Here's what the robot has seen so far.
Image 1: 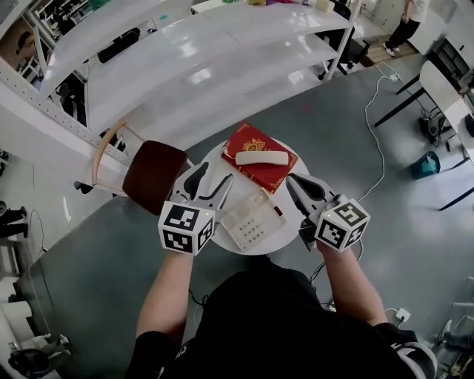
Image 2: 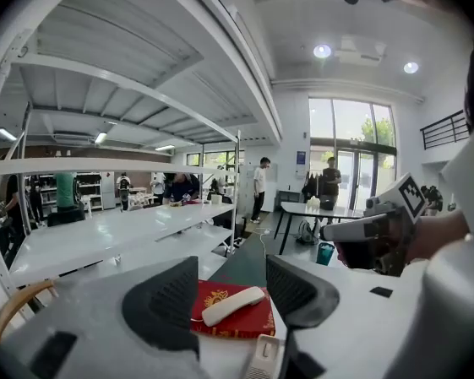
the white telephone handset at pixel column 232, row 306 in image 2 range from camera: 0.27 metres
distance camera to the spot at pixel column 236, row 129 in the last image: 3.82 metres
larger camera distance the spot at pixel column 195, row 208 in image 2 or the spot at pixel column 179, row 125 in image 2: the spot at pixel column 195, row 208 in image 2
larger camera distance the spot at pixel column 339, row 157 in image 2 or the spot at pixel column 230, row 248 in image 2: the spot at pixel column 339, row 157 in image 2
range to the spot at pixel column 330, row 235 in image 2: 0.17 metres
